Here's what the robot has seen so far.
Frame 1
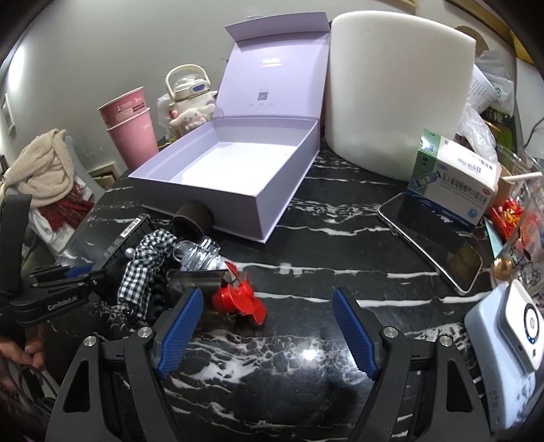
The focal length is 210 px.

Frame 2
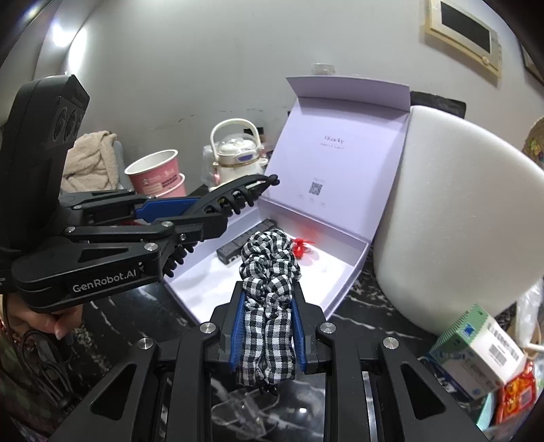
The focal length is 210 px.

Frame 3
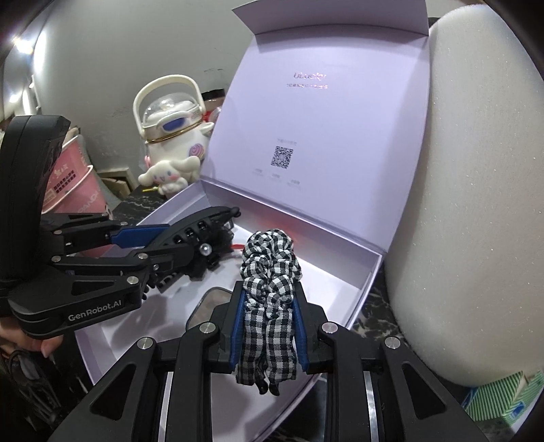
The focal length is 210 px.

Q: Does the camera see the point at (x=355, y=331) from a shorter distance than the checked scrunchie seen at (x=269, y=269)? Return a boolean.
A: false
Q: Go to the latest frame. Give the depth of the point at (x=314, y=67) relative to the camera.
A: 15.5 cm
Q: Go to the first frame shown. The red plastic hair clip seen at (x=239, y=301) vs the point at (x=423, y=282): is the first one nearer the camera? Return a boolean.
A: true
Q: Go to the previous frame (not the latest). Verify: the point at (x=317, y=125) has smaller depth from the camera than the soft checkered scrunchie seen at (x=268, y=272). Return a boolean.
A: false
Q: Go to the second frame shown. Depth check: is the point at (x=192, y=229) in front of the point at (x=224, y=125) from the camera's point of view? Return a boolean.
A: true
